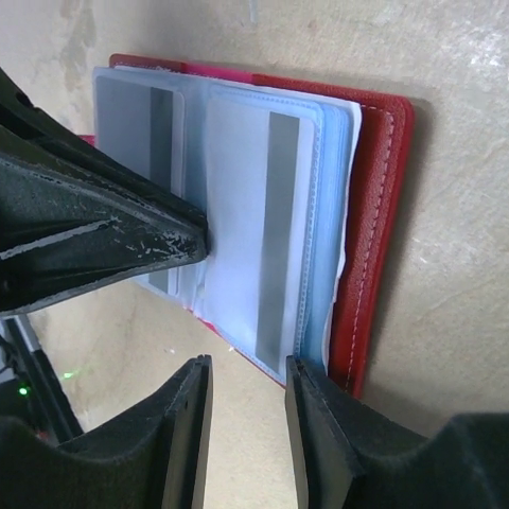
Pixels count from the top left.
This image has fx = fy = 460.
> How far is the red card holder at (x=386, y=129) from where the fingertips are? Use cm. A rough figure will do. Just the number.
8
